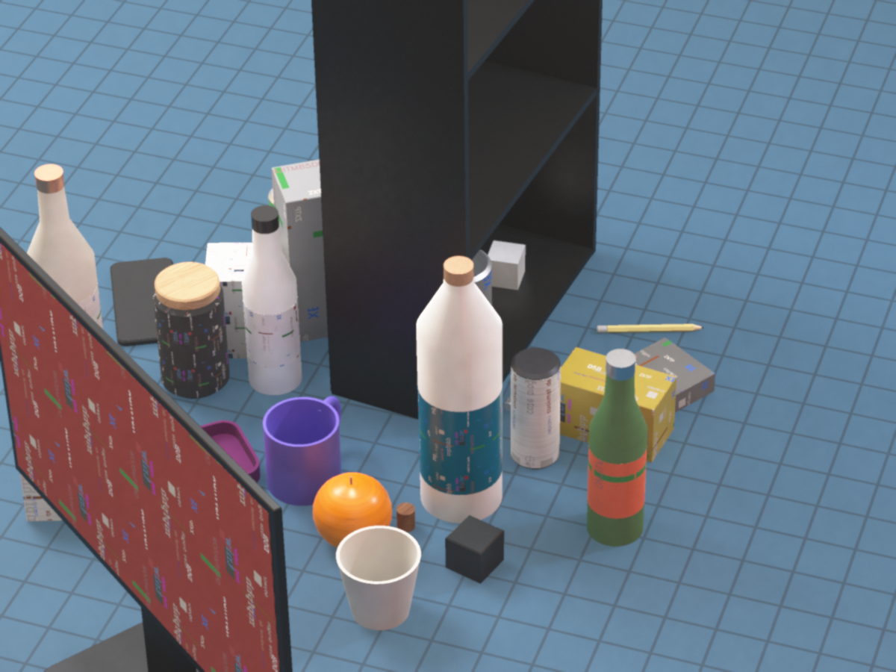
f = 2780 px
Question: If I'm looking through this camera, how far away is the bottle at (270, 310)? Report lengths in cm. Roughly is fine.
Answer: 305 cm

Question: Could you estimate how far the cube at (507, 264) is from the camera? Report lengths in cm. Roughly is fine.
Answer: 324 cm

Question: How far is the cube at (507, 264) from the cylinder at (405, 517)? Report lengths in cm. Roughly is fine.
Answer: 43 cm

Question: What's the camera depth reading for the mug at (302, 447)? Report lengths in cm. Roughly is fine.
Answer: 293 cm

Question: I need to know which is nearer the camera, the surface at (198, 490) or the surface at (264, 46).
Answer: the surface at (198, 490)

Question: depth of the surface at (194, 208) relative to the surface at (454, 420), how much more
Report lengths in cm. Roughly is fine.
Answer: 54 cm

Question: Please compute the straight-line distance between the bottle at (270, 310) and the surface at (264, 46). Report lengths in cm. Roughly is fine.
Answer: 74 cm

